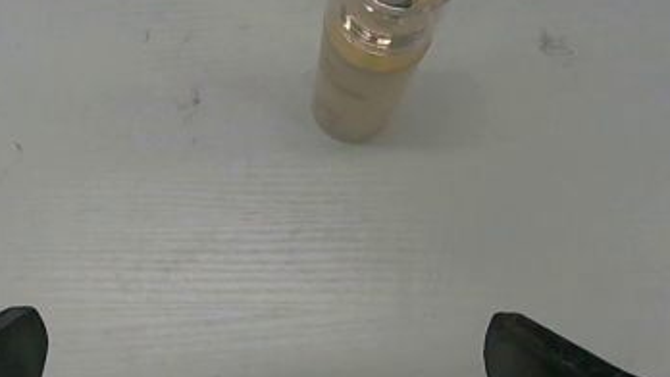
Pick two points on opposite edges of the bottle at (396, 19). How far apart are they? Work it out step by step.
Real size ≈ 3.9 cm
Opposite edges: (328, 6), (435, 27)
Size in the image = √((435 − 328)² + (27 − 6)²) = 109 px
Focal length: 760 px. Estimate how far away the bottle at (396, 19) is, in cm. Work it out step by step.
Distance from the camera = focal length × real size ÷ size in the image = 760 × 3.9 ÷ 109 = 27.2 cm
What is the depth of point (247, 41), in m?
0.398
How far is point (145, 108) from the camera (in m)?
0.393
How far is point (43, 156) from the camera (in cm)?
38.9
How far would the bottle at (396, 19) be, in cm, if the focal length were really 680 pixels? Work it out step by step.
Distance from the camera = focal length × real size ÷ size in the image = 680 × 3.9 ÷ 109 = 24.3 cm
